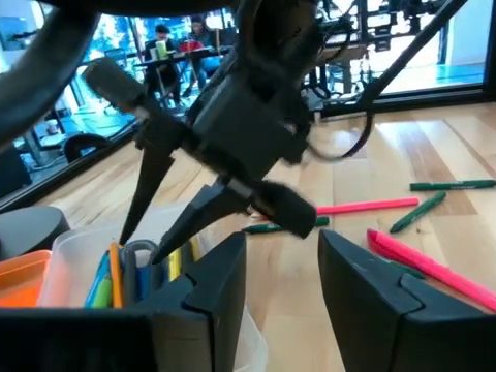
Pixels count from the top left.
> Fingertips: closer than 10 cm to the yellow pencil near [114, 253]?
No
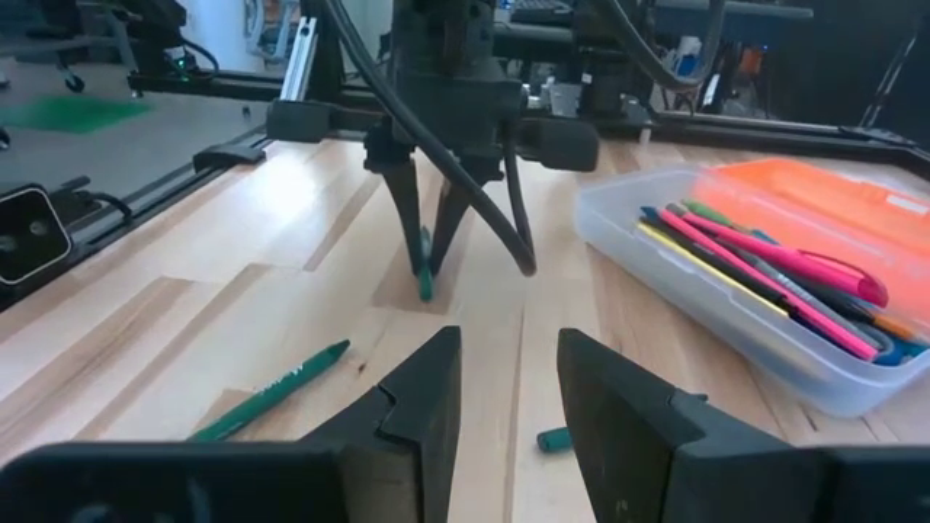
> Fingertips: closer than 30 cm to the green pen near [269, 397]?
Yes
